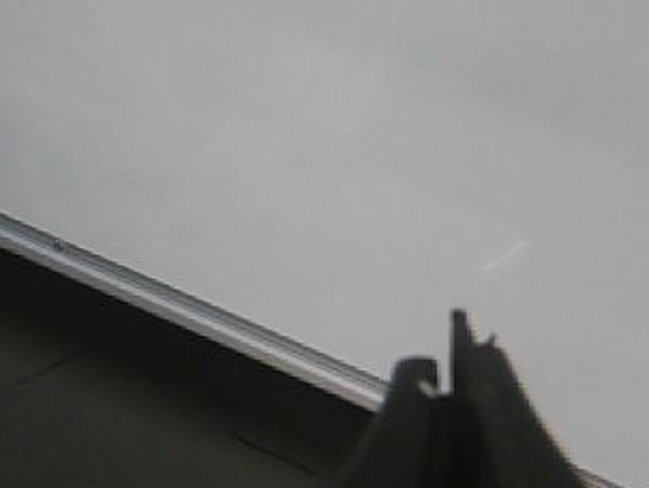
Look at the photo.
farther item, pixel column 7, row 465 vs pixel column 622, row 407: pixel column 7, row 465
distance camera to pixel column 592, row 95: 0.406 m
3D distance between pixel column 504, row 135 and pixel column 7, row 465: 0.910 m
